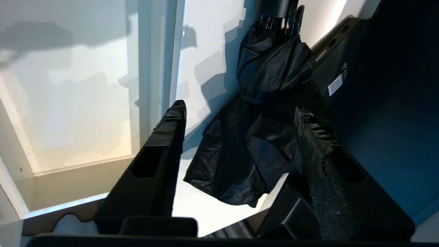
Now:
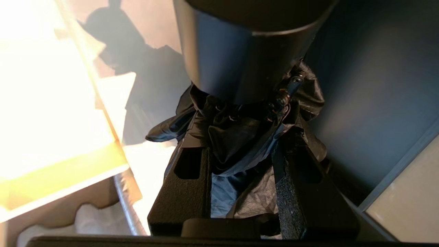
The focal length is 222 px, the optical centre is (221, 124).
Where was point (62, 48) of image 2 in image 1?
[130, 64]
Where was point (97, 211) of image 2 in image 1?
[80, 223]
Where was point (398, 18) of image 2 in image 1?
[424, 97]
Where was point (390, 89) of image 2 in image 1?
[410, 156]
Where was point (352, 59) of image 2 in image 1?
[376, 123]
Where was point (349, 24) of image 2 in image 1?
[378, 92]
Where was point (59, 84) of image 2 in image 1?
[114, 95]
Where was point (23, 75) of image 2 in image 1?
[89, 81]
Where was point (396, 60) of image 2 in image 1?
[419, 132]
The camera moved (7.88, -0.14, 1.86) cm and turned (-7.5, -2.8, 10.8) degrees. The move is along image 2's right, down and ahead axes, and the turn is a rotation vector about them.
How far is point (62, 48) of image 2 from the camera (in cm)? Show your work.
Same point in image 1: (130, 64)
Lens distortion: small
Corrected for the turn = (130, 64) rotated by (7.5, 2.8, -10.8) degrees = (127, 51)
Shift in x = 127 - 62 = 65 px
Pixels from centre = 127 - 221 = -94 px
Depth = (focal length × move right - pixels from centre × move ahead) / shift = (222 × 7.88 - (-94) × 1.86) / 65 = (1749.36 - (-174.84)) / 65 = 1924.2 / 65 = 29.6 cm
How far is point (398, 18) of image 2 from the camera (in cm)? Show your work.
Same point in image 1: (424, 97)
Lens distortion: small
Corrected for the turn = (424, 97) rotated by (7.5, 2.8, -10.8) degrees = (441, 22)
Shift in x = 441 - 398 = 43 px
Pixels from centre = 441 - 221 = 220 px
Depth = (focal length × move right - pixels from centre × move ahead) / shift = (222 × 7.88 - 220 × 1.86) / 43 = (1749.36 - 409.2) / 43 = 1340.16 / 43 = 31.2 cm
